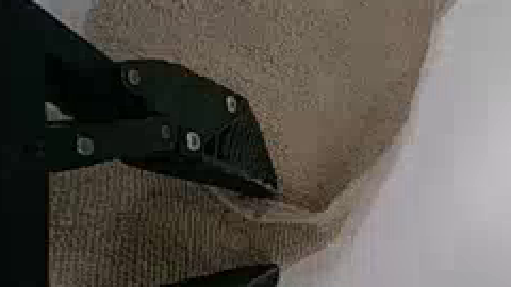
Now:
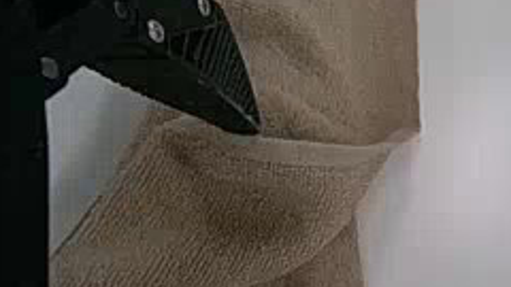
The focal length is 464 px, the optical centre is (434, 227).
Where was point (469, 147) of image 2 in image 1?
[450, 273]
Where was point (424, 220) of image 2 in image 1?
out of view
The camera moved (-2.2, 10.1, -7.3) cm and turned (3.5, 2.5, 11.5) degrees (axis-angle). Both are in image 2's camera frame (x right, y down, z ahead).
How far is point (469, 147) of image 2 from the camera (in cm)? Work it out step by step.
In image 1: (450, 273)
Lens distortion: small
With the camera's turn undone = (450, 273) rotated by (-3.5, -2.5, -11.5) degrees = (442, 299)
Parallax in y = 299 - 147 = 152 px
Pixels from centre = 299 - 227 = 72 px
Depth = (focal length * move down - pixels from centre * move ahead) / parallax = (464 * 10.1 - 72 * (-7.3)) / 152 = (4686.4 - (-525.6)) / 152 = 5212 / 152 = 34.3 cm
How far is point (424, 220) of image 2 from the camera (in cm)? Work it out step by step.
In image 1: out of view, so can't triangulate
Depth ~ 30.2 cm
